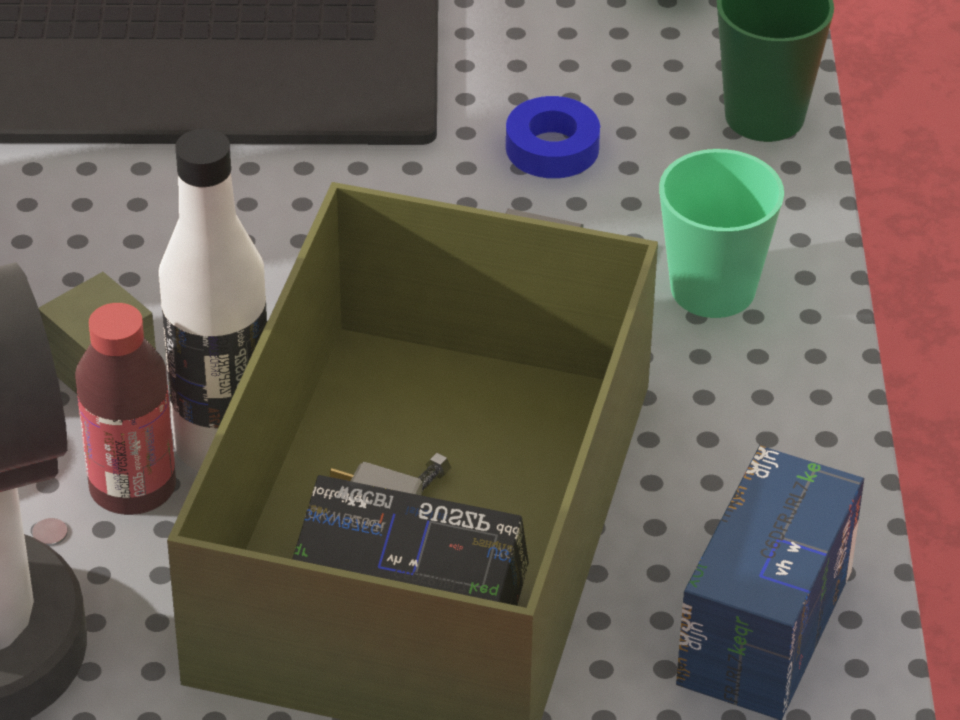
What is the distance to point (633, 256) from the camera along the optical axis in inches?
70.15

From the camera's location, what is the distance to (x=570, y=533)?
164.6cm

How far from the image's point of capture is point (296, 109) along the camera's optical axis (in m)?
2.027

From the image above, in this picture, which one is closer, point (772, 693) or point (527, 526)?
point (772, 693)

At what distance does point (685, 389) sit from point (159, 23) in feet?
1.602

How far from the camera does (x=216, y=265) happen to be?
1696mm

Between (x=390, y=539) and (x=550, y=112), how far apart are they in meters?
0.453

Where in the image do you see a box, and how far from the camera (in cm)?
[768, 582], 163.7 cm

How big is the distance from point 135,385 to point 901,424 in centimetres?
113.1

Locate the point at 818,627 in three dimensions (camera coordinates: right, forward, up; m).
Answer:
(0.190, 1.696, -0.150)

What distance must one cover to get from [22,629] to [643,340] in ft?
1.327

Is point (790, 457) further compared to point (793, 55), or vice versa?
point (793, 55)

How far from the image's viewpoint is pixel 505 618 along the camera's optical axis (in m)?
1.574

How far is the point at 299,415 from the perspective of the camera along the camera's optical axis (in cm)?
182.3

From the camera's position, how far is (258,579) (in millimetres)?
1605

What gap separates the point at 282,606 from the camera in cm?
161.5

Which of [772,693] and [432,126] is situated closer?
[772,693]

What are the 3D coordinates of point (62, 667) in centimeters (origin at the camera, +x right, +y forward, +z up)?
(-23.0, 166.4, -16.9)
